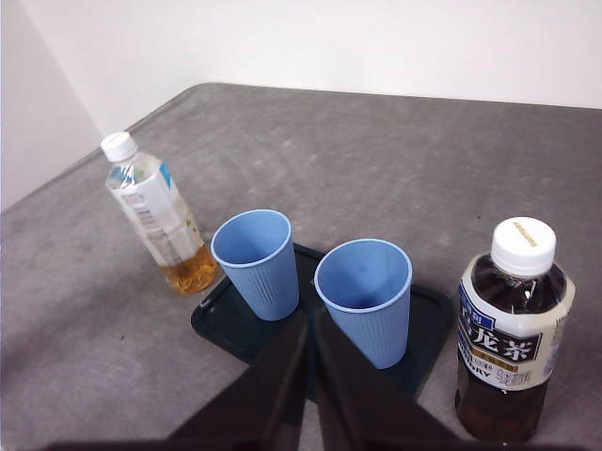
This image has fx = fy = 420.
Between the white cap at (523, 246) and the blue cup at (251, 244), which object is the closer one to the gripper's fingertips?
white cap
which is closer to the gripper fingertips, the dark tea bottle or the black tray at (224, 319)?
dark tea bottle
